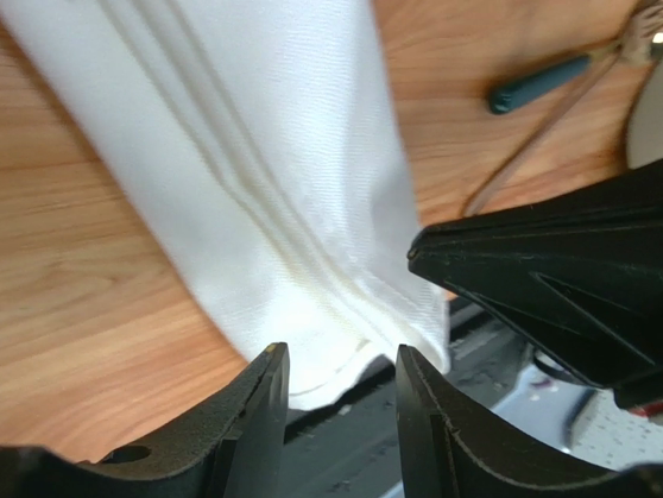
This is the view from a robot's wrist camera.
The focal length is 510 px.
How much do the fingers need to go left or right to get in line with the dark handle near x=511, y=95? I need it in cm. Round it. 8 centimetres to the right.
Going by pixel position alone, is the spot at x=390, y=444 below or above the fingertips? Below.
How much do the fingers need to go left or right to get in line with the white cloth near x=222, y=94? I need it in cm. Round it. 3 centimetres to the left.
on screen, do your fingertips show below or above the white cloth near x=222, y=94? Below.
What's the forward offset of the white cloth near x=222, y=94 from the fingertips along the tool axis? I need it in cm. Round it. 5 centimetres.
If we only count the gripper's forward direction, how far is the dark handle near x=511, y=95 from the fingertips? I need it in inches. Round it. 6 inches.
